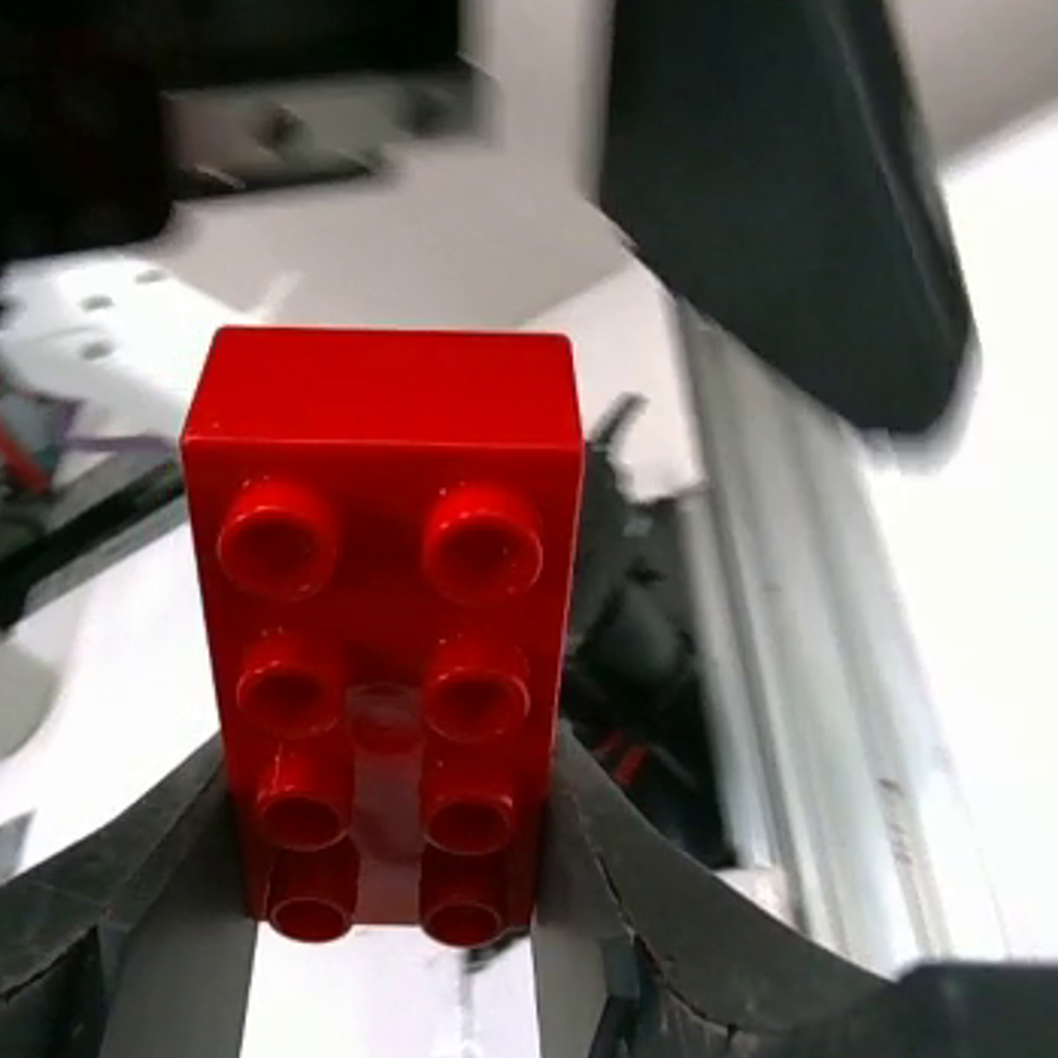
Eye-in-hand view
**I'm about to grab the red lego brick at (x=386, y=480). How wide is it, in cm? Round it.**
3cm

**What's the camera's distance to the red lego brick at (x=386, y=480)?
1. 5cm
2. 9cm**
2

